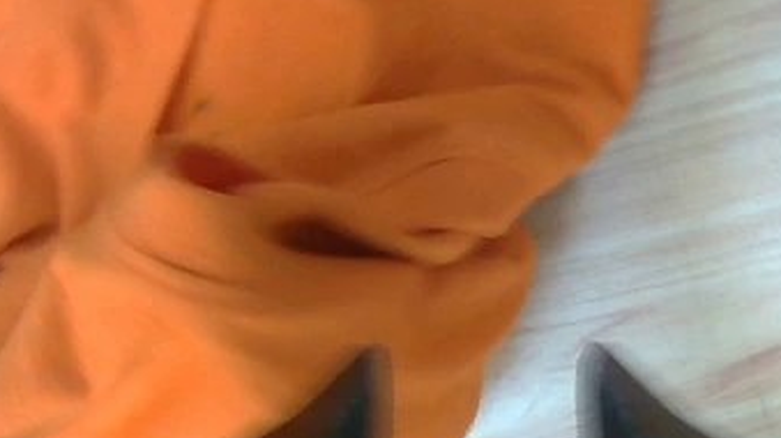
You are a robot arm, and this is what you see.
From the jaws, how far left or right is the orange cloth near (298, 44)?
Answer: left by 5.3 centimeters
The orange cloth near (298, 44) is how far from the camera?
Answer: 24.9 centimeters
